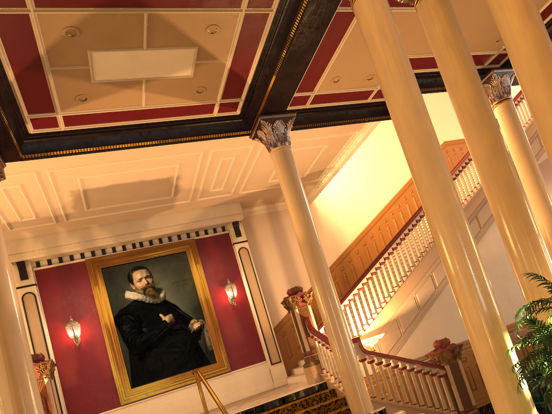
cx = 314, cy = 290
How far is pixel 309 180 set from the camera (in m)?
12.2

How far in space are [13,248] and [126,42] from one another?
645cm

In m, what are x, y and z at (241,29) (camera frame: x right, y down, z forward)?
(-0.95, -3.29, 5.92)

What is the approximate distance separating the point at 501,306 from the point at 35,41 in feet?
30.5

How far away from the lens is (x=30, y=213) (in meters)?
9.13

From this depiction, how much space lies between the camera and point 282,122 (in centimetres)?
759

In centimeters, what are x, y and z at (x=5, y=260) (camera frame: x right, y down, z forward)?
(-389, -38, 592)

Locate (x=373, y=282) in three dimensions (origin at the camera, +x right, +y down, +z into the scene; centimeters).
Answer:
(160, -20, 1231)

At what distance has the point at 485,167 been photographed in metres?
4.82

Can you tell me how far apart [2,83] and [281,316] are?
8.10m

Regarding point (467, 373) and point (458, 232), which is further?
point (467, 373)

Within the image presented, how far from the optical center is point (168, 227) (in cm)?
1128

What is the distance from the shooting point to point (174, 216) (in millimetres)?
11373

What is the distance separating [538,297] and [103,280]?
9.42m

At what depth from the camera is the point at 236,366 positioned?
451 inches

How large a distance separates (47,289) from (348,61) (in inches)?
313

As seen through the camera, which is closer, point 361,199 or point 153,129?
point 153,129

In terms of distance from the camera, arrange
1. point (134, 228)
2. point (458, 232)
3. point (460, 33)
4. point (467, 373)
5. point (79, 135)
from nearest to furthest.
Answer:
point (458, 232)
point (460, 33)
point (79, 135)
point (467, 373)
point (134, 228)

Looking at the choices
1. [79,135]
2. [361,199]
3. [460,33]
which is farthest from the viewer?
[361,199]

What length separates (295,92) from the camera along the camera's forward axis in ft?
23.4

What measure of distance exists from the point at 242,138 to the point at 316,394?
4963 millimetres

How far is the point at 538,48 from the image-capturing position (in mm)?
4093

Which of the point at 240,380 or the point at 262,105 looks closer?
the point at 262,105
